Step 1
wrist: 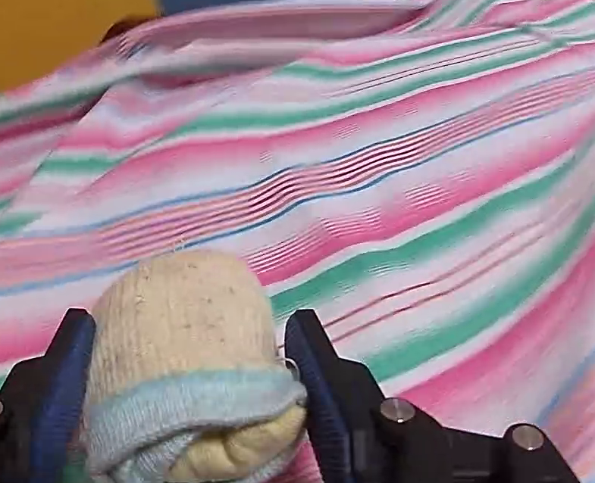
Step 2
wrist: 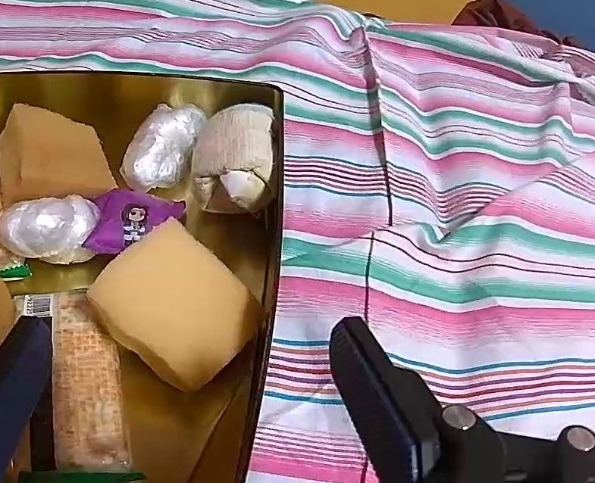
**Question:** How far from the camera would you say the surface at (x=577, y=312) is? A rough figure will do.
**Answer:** 271 mm

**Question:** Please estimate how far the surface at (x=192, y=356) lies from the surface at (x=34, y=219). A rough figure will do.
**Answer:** 109 mm

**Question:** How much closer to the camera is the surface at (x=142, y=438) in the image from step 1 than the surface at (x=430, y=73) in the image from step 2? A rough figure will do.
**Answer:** 362 mm

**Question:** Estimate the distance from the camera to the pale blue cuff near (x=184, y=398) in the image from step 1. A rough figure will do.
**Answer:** 90 mm

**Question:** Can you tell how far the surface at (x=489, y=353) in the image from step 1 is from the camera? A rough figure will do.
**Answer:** 149 mm

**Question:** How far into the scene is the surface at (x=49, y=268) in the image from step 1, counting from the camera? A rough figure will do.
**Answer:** 187 mm

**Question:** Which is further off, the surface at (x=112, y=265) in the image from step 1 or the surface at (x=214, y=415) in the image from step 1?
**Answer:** The surface at (x=112, y=265) in the image from step 1

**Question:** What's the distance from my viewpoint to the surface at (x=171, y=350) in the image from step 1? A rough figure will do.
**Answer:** 98 mm

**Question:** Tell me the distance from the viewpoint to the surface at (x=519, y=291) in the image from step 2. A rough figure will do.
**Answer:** 273 mm

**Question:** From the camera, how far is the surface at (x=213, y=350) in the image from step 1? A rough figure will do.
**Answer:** 101 mm

